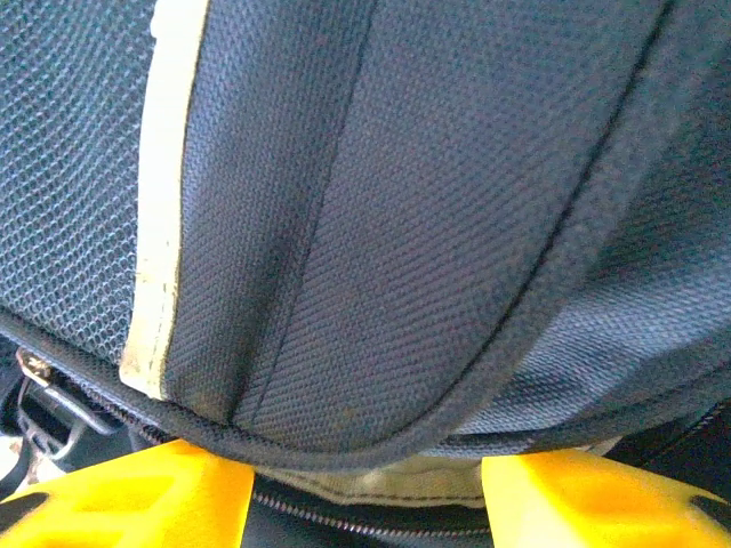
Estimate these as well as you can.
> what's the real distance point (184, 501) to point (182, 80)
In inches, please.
2.4 inches
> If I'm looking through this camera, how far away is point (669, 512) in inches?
2.4 inches
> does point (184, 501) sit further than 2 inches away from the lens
yes
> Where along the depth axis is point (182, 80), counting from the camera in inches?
2.6 inches
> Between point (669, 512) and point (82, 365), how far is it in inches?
3.8 inches
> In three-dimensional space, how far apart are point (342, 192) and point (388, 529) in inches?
2.8 inches
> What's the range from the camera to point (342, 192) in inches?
2.6 inches
